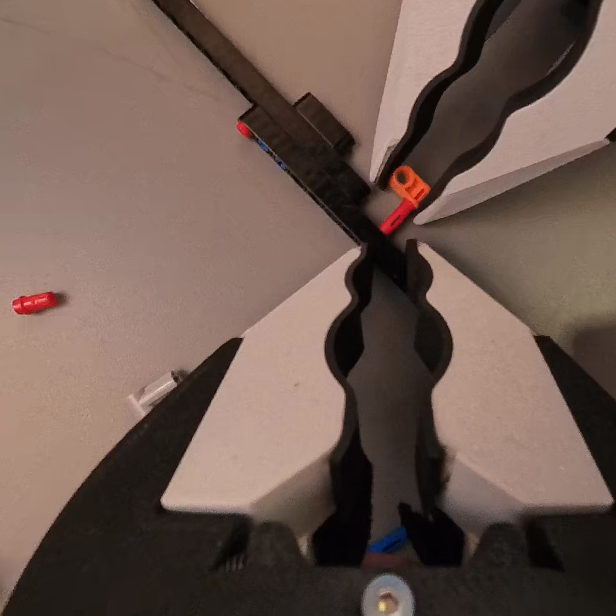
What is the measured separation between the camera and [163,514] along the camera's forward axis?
2.69 inches

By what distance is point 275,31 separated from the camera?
15.6 centimetres

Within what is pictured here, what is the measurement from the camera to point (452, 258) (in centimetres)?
15.1

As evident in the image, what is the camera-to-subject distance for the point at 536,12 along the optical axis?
0.15 metres

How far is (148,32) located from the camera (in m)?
0.16

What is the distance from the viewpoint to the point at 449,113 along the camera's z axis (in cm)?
15.2

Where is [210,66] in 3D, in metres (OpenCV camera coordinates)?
(-0.029, -0.082, 0.157)

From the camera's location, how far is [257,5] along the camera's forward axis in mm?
157

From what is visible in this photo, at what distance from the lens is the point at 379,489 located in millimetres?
149

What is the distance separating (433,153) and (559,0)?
3.19 inches

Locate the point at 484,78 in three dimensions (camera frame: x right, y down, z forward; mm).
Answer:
(68, -86, 152)

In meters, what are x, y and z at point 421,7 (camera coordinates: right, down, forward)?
(0.030, -0.076, 0.106)

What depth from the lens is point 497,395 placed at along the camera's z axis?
7.5 centimetres
